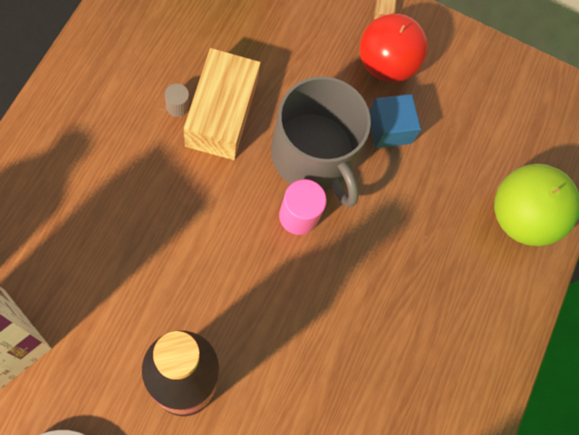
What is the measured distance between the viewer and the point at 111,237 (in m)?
0.75

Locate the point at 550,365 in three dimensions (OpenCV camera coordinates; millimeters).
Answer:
(472, 266, 1350)

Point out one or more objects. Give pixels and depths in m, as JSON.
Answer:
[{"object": "cylinder", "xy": [302, 206], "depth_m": 0.722}, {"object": "bottle", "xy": [181, 373], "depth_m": 0.493}]

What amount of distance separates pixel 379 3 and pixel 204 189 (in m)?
0.29

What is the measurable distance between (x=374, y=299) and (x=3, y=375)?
359mm

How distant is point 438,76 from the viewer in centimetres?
84.6

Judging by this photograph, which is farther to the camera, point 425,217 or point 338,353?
point 425,217

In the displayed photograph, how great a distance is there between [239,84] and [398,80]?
17.5cm

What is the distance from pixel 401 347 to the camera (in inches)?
29.47

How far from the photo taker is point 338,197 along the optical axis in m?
0.76

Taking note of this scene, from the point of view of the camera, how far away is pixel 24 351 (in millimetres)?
653

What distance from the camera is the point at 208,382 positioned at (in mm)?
570

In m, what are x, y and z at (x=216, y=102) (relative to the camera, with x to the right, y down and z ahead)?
(-0.074, -0.116, 0.756)

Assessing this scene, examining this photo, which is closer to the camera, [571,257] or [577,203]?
[577,203]

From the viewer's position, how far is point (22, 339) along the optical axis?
0.62 metres

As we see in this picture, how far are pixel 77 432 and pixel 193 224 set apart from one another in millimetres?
228

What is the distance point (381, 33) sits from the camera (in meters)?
0.78
